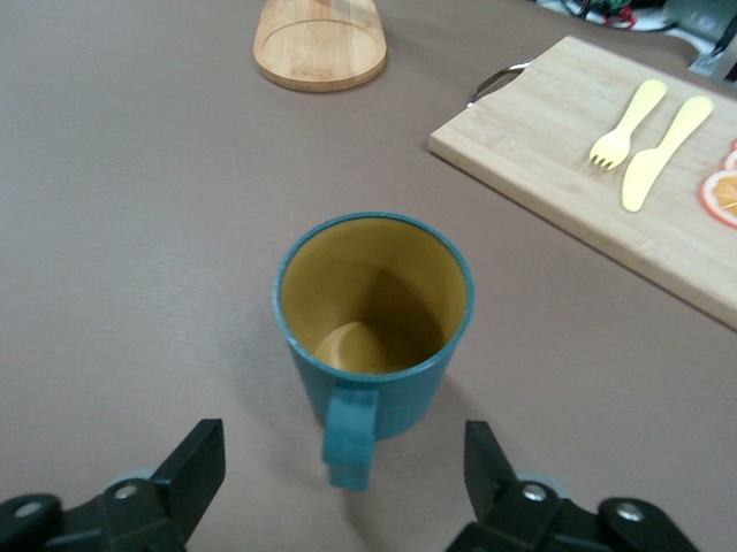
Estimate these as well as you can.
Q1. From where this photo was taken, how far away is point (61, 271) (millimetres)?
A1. 303 millimetres

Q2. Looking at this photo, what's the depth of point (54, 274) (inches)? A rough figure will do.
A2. 12 inches

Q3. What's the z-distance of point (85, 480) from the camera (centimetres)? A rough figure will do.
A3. 23 centimetres

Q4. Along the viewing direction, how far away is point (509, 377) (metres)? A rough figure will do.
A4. 0.27 metres

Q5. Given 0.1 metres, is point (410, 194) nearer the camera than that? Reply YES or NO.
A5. NO

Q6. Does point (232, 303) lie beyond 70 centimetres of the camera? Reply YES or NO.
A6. NO

